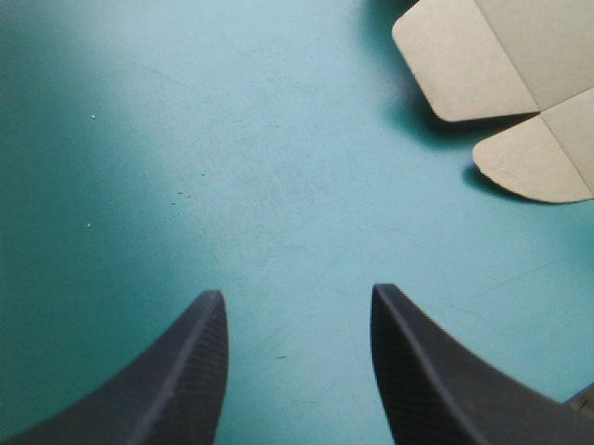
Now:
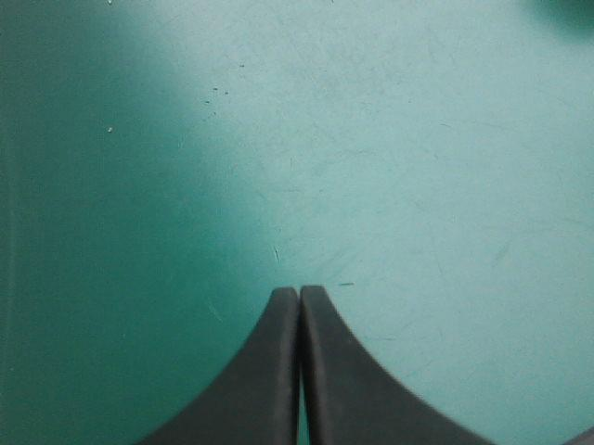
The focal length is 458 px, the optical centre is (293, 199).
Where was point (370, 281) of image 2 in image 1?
[301, 354]
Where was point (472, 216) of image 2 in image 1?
hidden
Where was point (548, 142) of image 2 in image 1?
[434, 244]
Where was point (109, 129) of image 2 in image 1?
[88, 224]
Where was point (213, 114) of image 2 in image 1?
[177, 214]
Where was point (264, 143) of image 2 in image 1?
[219, 239]
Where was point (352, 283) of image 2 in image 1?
[286, 356]
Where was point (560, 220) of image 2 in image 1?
[443, 304]
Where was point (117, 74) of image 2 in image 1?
[97, 178]
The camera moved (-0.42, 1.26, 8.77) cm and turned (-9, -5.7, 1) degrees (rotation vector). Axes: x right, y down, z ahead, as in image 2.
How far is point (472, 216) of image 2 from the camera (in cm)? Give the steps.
Match in image 1: hidden, so can't triangulate
Depth by eye ≈ 30.4 cm
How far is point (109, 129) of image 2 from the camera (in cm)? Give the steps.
Match in image 1: (88, 224)
Lens distortion: small
Without the rotation = (88, 224) rotated by (9, 5.7, -1) degrees = (140, 155)
Shift in x = 140 − 109 = 31 px
Pixels from centre = 140 − 293 = -153 px
Depth = (focal length × move right − pixels from centre × move ahead) ÷ shift = (458 × (-0.42) − (-153) × 8.77) ÷ 31 = (-192.36 − (-1341.81)) ÷ 31 = 1149.45 ÷ 31 = 37.1 cm
